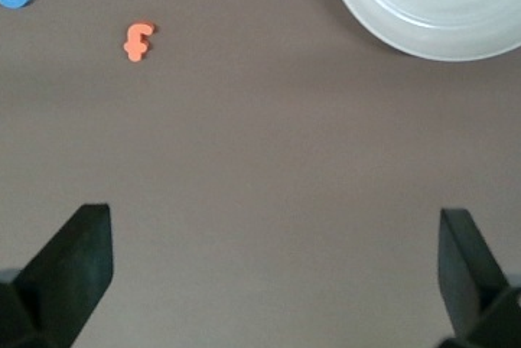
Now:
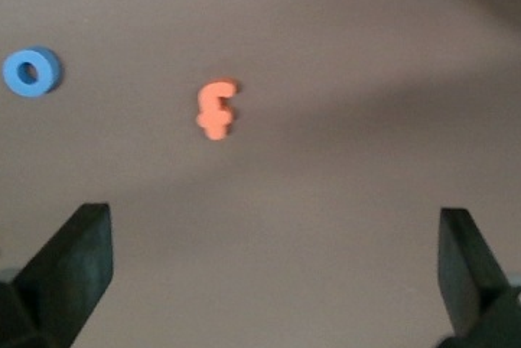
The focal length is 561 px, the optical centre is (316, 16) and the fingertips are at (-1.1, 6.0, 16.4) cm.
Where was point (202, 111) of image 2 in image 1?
[128, 40]
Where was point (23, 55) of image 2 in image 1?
out of view
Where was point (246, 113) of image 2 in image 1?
[157, 47]
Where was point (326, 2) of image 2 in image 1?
out of view
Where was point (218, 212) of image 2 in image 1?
[127, 109]
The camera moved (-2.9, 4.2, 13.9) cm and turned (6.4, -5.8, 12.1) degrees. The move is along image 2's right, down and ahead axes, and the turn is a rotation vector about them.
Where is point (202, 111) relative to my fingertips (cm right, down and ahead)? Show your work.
Same point in image 1: (128, 40)
Lens distortion: small, but the parallax is too slight for a reliable depth
Depth by eye ≈ 28.9 cm
Right of the camera = (x - centre x) * depth / focal length = (202 - 316) * 28.9 / 561 = -5.9 cm
Down from the camera = (y - centre y) * depth / focal length = (111 - 16) * 28.9 / 561 = 4.9 cm
Offset = (right, down, depth) - fingertips = (-5.9, 4.9, 28.9) - (-1.1, 6.0, 16.4) = (-4.8, -1.1, 12.5) cm
Between the fingers? no
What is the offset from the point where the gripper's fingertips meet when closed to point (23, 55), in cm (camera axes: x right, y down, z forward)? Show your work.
Same point in image 1: out of view, so can't triangulate
Depth by eye ≈ 27.6 cm
Right of the camera ≈ -14.6 cm
Down from the camera ≈ 1.9 cm
Offset = (right, down, depth) - fingertips = (-14.6, 1.9, 27.6) - (-1.1, 6.0, 16.4) = (-13.5, -4.1, 11.2) cm
Between the fingers? no
